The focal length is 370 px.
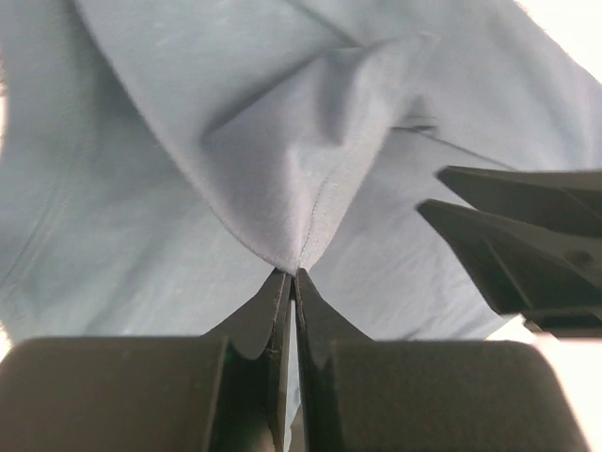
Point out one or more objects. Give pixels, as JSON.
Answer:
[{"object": "cloth", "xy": [282, 179]}]

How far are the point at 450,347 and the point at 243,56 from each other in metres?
0.188

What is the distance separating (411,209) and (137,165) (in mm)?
223

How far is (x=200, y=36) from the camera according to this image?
6.84 inches

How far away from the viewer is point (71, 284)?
205 millimetres

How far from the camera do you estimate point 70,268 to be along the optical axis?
200 millimetres

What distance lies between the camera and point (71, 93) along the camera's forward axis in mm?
160

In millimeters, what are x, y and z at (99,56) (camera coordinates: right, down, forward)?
(-85, -75, 159)

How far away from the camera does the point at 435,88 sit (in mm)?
259

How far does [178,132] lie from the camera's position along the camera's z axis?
184 millimetres

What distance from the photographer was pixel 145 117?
7.00 inches

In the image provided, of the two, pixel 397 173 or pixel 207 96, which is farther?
pixel 397 173

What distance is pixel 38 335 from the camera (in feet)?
0.690

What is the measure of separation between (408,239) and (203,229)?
196mm

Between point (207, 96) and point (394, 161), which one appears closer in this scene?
point (207, 96)

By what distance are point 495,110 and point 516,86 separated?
2.6 centimetres

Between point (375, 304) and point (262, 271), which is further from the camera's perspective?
point (375, 304)

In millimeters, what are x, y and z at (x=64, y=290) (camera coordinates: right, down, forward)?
(-128, 34, 205)
